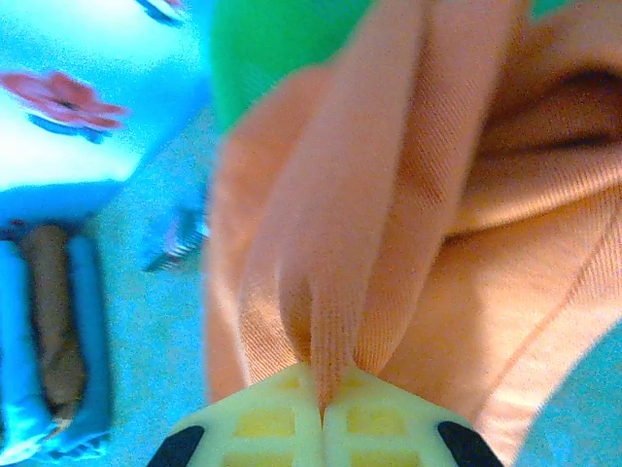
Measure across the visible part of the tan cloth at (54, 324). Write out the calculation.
Real span ~ 26.9 cm
Endpoints: (42, 226), (67, 421)
Apparent span = sqrt((67 - 42)**2 + (421 - 226)**2) = 197 px
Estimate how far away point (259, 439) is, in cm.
6.0
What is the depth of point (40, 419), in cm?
43.1
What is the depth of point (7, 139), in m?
0.408
